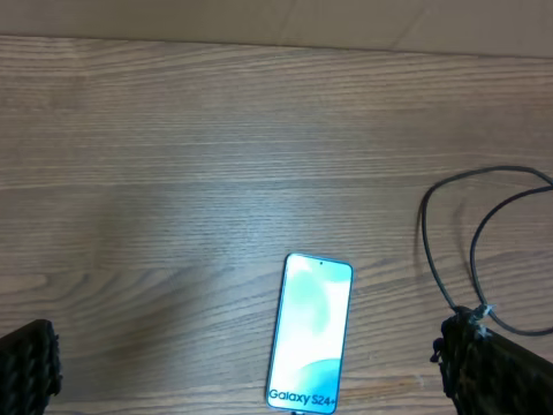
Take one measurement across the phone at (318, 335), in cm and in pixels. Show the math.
Real span ≈ 7.3 cm
Endpoints: (276, 329), (343, 339)
Span in pixels = √((343 - 276)² + (339 - 329)²) = 68 px
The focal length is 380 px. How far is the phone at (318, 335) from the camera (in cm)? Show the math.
Depth = focal length · real span / span in pixels = 380 · 7.3 / 68 = 40.8 cm
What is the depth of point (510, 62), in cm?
49.0
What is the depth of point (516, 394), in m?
0.074
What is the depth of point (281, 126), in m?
0.428
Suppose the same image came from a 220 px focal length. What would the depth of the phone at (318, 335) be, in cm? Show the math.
Depth = focal length · real span / span in pixels = 220 · 7.3 / 68 = 23.6 cm
